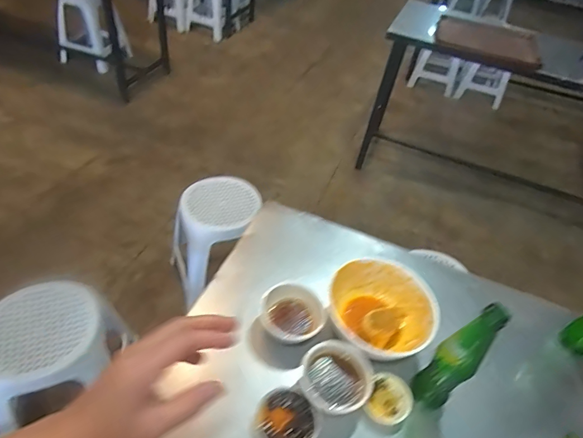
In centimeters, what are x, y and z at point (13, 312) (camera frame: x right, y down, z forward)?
(-68.0, 22.9, 96.8)

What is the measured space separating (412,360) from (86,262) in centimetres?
144.5

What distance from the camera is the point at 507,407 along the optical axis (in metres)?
0.620

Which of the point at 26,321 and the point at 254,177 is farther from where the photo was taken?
the point at 254,177

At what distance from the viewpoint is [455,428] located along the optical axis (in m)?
0.586

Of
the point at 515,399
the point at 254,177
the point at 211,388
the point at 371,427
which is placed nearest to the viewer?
the point at 211,388

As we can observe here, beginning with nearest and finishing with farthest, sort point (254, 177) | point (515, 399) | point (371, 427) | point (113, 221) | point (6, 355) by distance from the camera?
point (371, 427)
point (515, 399)
point (6, 355)
point (113, 221)
point (254, 177)

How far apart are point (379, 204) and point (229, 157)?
89.3cm

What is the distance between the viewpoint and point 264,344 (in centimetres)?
63.5

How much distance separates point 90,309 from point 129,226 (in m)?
0.778

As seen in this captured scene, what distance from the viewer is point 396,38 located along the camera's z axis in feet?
5.966

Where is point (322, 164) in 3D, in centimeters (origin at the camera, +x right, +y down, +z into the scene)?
(18.6, -32.6, 236.7)

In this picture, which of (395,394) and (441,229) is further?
(441,229)

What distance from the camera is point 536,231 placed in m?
2.080

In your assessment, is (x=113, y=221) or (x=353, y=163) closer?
(x=113, y=221)

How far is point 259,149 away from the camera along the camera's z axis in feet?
7.744

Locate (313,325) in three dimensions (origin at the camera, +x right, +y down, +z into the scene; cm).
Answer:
(3.5, 16.9, 62.4)

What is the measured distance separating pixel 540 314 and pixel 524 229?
152.7 cm

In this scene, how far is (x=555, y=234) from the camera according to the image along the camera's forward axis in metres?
2.081

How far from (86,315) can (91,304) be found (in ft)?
0.110

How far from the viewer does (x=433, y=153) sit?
2.567 meters

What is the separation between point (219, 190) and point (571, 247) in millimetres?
1809

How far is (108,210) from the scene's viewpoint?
5.734ft
